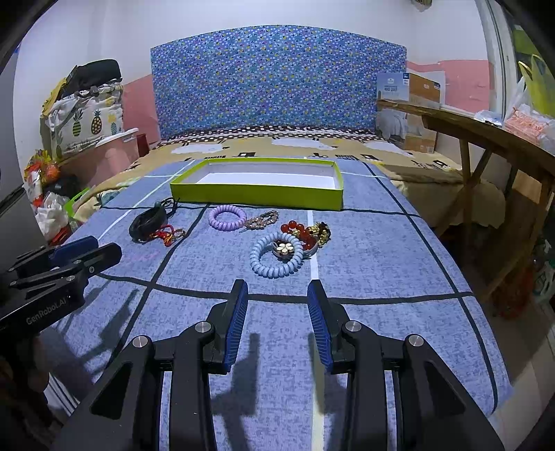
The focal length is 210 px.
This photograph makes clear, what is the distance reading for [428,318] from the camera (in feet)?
0.47

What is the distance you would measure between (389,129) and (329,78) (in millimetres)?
557

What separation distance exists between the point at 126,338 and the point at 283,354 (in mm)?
130

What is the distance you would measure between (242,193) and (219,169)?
17.9 cm

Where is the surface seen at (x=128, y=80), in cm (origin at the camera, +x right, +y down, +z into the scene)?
(-119.2, -122.9, 106.3)

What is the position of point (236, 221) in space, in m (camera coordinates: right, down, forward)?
(-0.051, -0.014, 0.268)

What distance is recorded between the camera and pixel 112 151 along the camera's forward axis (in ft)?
2.76

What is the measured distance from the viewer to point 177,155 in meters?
0.92

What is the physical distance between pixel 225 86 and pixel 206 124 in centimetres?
32.2

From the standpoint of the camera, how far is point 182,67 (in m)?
1.10

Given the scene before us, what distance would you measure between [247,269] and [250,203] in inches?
5.37

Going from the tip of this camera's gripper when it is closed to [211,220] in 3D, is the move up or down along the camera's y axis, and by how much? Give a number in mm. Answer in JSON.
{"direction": "up", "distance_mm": 52}

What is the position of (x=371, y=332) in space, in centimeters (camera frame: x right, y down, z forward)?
(3.7, 3.9, 7.0)

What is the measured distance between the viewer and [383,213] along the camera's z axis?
293 mm

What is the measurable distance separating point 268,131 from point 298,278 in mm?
1351

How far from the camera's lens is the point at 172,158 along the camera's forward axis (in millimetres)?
881

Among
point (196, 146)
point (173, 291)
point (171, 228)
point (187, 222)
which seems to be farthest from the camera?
point (196, 146)

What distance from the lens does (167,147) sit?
3.722 feet

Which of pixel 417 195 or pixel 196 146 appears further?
pixel 196 146

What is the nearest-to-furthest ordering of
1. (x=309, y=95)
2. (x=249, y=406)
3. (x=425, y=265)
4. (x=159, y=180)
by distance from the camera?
(x=249, y=406), (x=425, y=265), (x=159, y=180), (x=309, y=95)

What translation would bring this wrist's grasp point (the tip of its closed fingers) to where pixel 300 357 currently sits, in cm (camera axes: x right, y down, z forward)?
(1.6, 5.0, 0.0)

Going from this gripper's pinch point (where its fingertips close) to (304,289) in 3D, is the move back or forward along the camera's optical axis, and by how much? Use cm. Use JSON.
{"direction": "forward", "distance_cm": 5.1}

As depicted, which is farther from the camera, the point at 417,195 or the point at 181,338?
the point at 417,195

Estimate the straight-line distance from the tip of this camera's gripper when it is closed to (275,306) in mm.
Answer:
46

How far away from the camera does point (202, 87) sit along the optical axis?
1216mm

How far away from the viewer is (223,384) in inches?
4.38

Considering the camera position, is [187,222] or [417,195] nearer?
[187,222]
